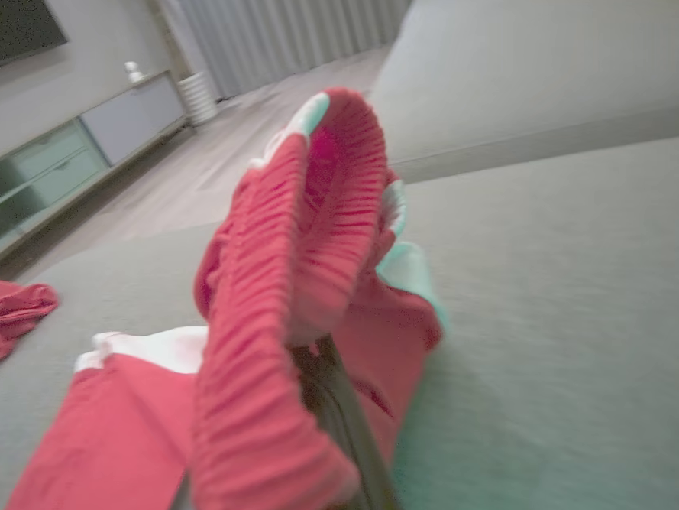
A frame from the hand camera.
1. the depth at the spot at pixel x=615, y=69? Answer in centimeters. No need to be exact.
46 cm
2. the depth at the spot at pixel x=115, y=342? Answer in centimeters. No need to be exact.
23 cm
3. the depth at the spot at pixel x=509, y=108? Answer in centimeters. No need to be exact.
47 cm
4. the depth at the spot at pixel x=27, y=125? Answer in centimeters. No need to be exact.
197 cm
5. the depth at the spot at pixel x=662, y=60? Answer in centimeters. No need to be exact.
44 cm
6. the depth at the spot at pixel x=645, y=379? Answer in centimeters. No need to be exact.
15 cm
